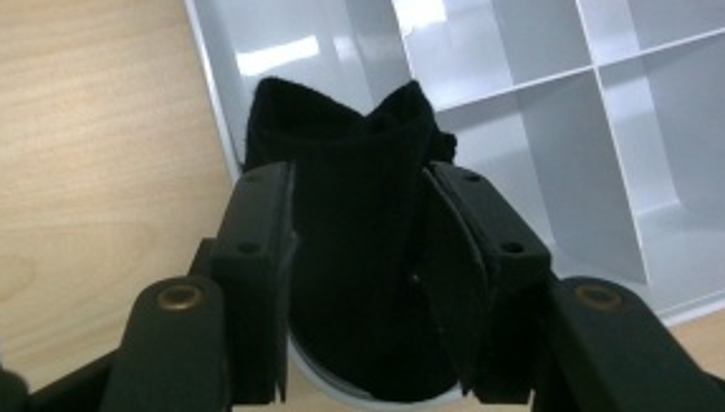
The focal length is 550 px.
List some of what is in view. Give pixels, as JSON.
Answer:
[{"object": "black sock", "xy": [344, 251]}]

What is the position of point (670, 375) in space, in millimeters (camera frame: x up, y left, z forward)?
(-17, -31, 60)

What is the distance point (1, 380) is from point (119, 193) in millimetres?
166

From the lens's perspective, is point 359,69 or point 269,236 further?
point 359,69

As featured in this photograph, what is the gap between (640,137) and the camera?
0.253m

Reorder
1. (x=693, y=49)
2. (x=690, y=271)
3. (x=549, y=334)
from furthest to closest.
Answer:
(x=693, y=49) → (x=690, y=271) → (x=549, y=334)

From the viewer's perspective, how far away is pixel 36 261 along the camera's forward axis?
0.204 meters

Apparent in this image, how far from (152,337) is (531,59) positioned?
19.6 centimetres

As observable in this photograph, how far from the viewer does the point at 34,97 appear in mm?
199

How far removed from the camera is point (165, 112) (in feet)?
0.691

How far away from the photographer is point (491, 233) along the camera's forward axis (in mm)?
82

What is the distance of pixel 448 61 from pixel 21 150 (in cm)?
17.6

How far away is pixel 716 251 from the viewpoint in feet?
0.687

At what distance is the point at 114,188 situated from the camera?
0.685 ft

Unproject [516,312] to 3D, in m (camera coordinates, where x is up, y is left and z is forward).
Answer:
(-0.014, -0.021, 0.079)

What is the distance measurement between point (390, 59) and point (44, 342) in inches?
6.77

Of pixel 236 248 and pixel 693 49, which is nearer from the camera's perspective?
pixel 236 248

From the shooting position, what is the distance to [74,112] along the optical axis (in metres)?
0.203
